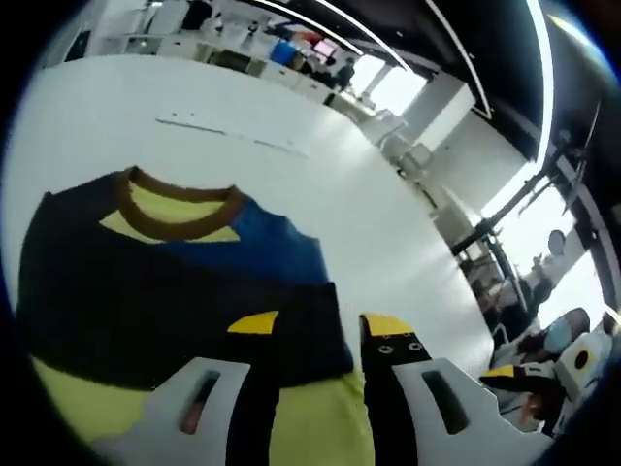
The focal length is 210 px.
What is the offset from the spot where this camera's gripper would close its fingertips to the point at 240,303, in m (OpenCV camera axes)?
(-0.060, 0.009, 0.022)

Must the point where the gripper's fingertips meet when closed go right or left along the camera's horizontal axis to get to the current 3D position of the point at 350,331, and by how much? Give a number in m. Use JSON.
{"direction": "right", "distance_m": 0.034}

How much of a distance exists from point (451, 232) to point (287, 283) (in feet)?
6.967

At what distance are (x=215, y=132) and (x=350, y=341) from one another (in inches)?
13.69

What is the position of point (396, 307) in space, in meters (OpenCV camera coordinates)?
(0.103, 0.107, 0.248)

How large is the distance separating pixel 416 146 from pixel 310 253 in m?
3.715

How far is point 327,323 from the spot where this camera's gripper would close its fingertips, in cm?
5.2

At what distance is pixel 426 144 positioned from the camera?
11.865 feet

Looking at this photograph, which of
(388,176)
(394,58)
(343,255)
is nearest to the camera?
(343,255)

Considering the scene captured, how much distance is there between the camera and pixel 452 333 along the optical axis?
0.914ft

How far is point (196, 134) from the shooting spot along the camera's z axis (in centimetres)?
25.0

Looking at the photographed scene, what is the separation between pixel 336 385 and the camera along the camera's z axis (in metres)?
0.138

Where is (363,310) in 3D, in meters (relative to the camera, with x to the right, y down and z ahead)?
(0.050, 0.094, 0.216)

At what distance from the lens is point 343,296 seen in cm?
21.4

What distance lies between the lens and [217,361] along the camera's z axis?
0.059 m

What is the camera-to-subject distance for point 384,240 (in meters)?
0.343

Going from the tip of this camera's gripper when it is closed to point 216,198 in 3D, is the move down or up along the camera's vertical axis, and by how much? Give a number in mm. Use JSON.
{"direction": "up", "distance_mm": 81}

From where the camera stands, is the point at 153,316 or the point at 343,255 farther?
the point at 343,255

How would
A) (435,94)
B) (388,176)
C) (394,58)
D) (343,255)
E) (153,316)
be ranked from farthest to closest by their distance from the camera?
1. (394,58)
2. (435,94)
3. (388,176)
4. (343,255)
5. (153,316)

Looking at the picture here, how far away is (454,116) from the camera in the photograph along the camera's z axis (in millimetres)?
3121

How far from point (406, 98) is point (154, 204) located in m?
6.025

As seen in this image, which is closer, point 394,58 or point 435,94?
point 435,94

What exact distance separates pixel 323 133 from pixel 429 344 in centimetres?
56.3

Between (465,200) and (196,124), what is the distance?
4.811m

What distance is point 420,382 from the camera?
0.141ft

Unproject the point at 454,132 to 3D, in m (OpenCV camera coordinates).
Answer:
(3.241, -2.264, 3.774)

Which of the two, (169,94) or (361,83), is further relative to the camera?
(361,83)
